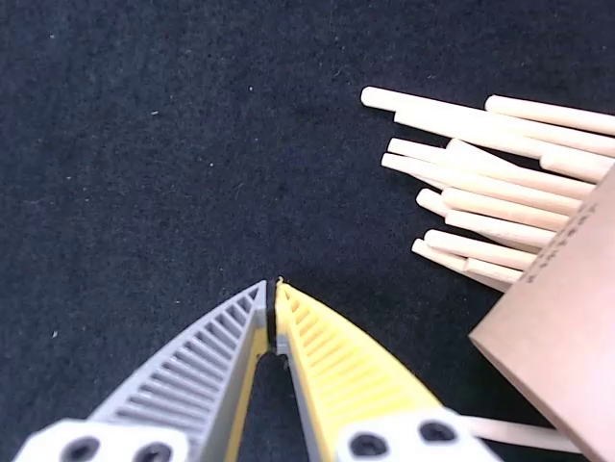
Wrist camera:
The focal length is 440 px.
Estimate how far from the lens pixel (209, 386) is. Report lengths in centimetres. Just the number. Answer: 8.6
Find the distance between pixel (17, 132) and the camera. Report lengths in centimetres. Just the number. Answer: 13.5
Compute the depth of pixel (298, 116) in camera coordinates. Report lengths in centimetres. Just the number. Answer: 13.7
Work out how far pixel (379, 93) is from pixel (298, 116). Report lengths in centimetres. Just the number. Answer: 2.6
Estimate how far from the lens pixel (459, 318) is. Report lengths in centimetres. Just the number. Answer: 13.3
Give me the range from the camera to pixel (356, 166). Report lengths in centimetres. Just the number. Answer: 13.6
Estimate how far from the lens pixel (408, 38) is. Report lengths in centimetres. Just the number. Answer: 14.1
